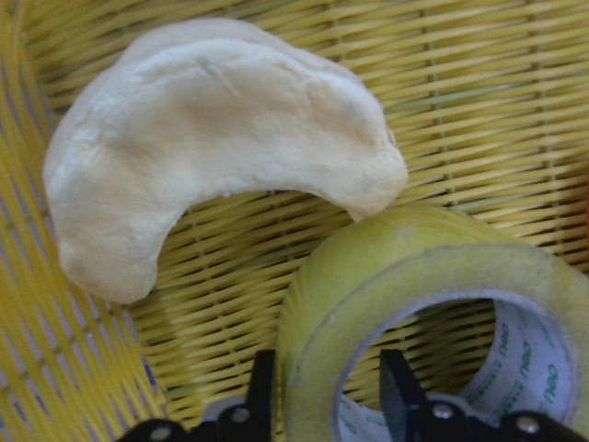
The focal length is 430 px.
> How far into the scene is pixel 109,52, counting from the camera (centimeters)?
About 14.6 cm
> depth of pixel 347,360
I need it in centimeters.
About 13.0 cm
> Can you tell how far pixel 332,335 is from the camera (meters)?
About 0.128 m
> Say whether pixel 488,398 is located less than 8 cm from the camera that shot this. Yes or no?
No
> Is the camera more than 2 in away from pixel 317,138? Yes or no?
Yes
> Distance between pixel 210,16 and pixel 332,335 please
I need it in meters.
About 0.114 m
